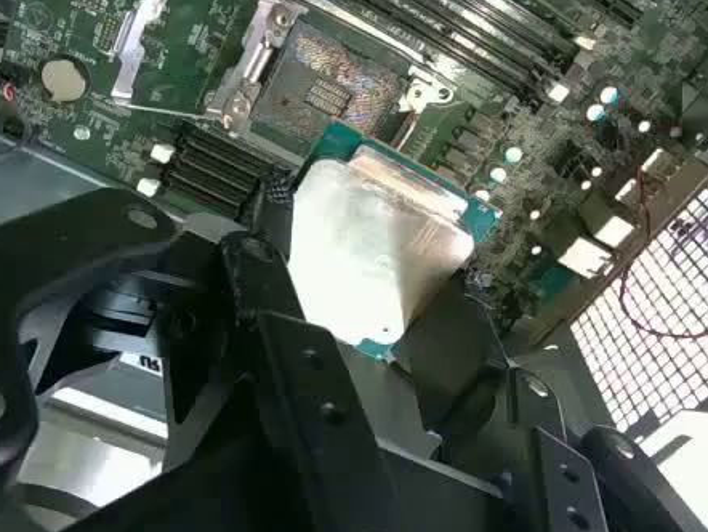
what is distance of the surface at (695, 334) to the camera
Use millimetres.
265

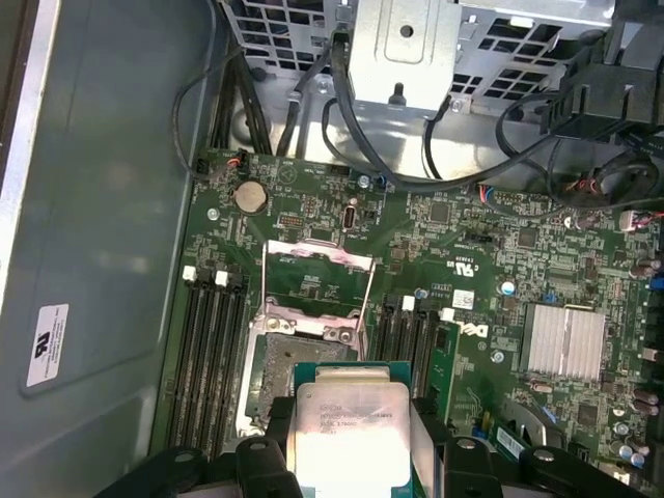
what is distance of the surface at (310, 325) to the camera
Use millimetres.
255

